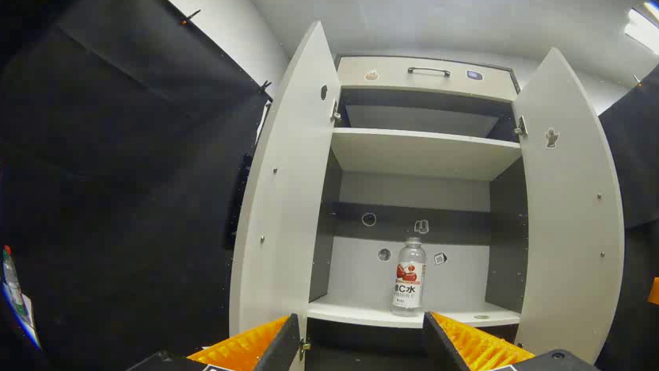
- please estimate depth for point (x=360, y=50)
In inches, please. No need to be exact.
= 88
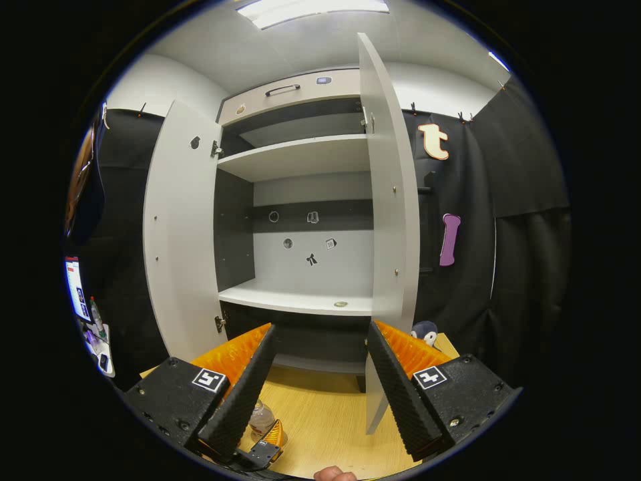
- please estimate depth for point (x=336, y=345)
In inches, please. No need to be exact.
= 23
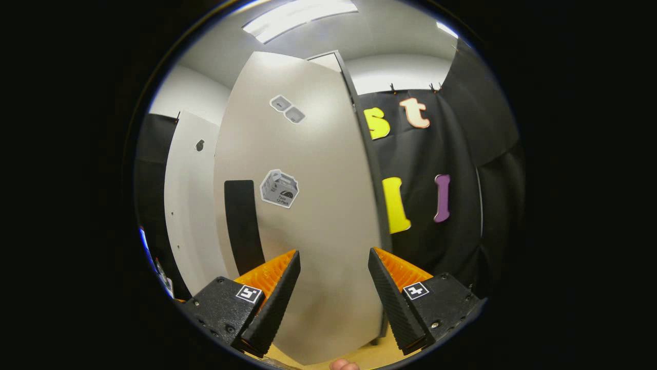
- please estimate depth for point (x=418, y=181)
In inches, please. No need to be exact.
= 29
